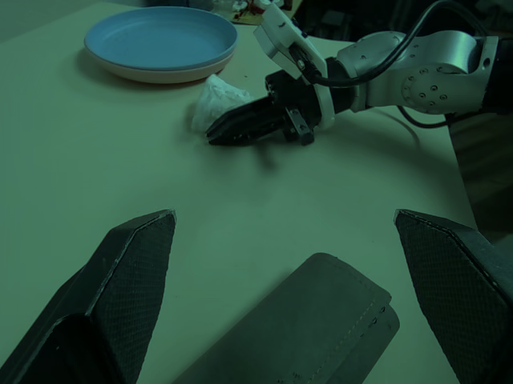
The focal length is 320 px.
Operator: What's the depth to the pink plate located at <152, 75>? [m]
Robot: 0.360 metres.
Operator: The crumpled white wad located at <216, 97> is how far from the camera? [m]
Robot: 0.333 metres.
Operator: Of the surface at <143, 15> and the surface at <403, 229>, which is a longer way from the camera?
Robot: The surface at <143, 15>.
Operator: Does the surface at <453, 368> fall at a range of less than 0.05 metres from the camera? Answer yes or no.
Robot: No.
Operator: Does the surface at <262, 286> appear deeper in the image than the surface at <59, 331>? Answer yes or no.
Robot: Yes.
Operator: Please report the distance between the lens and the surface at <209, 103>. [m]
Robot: 0.326 metres.
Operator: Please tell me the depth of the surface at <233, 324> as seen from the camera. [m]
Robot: 0.190 metres.
